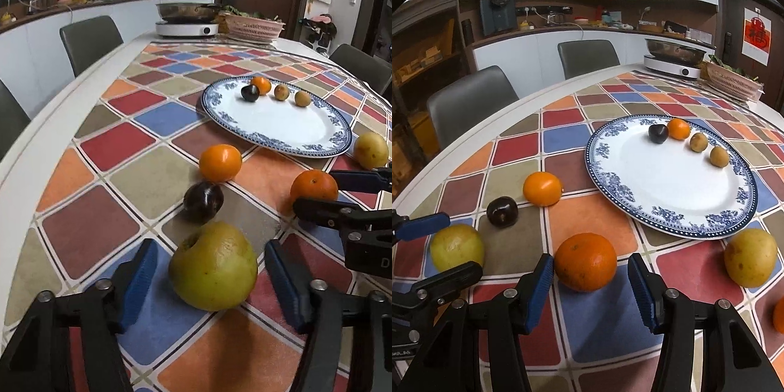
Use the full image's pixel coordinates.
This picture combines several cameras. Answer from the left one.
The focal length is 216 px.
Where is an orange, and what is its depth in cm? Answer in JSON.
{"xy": [220, 162], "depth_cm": 17.1}
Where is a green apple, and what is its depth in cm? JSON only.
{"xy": [213, 265], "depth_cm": 9.3}
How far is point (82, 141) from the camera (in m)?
0.217
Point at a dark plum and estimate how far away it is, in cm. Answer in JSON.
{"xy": [203, 199], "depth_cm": 14.7}
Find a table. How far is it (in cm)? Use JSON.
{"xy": [48, 160], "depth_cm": 19.3}
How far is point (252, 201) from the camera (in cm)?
17.7
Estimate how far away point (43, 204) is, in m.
0.155
